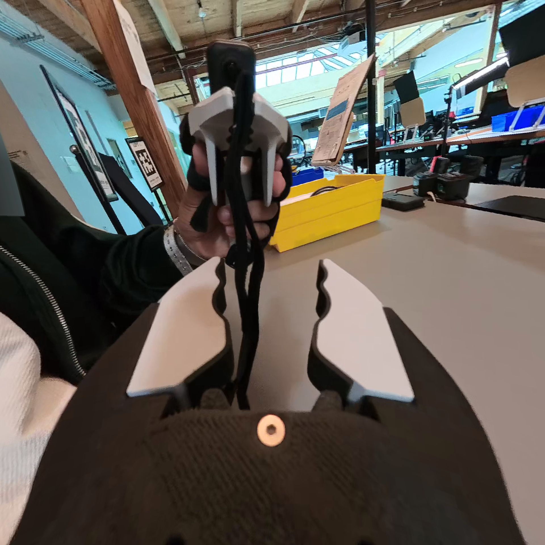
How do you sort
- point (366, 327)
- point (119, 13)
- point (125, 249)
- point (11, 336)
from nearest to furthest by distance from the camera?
point (366, 327), point (11, 336), point (125, 249), point (119, 13)

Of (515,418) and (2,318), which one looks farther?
(2,318)

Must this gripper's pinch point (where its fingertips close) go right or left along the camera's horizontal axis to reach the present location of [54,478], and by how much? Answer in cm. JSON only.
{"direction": "left", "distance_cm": 4.3}

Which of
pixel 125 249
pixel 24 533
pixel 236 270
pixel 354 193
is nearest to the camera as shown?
pixel 24 533

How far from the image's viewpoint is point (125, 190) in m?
1.01

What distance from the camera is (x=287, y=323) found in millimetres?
299

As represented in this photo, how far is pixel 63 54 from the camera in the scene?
341.9 cm

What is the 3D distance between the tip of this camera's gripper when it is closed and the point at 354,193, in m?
0.43

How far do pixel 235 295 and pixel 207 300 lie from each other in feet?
0.98

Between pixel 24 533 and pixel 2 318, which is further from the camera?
pixel 2 318

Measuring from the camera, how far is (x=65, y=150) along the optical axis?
332.5 centimetres

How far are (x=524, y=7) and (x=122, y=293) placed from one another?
9372 mm

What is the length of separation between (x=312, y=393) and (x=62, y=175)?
4424 mm

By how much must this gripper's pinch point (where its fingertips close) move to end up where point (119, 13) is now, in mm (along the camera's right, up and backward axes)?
(-876, 1480, -1166)

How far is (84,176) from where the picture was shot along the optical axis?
3.68 metres

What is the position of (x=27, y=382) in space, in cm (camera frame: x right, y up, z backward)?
(-19.7, -8.8, -18.4)

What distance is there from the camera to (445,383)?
0.07m

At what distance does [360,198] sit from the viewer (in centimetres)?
51.2

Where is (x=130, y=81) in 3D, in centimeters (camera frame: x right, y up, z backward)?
(-88.8, 119.6, -143.4)

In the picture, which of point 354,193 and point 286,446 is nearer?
point 286,446

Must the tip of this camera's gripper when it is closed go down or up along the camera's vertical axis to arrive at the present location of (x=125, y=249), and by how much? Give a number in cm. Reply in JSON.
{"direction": "up", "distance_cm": 2.4}

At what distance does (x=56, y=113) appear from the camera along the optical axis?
3.31m

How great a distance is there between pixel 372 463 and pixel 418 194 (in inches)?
30.64

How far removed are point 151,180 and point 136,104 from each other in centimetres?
50.2

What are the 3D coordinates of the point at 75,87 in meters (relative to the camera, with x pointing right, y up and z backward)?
(-3.319, 3.128, -3.855)

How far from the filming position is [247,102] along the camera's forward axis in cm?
10.8

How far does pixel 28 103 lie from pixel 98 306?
174.47 inches
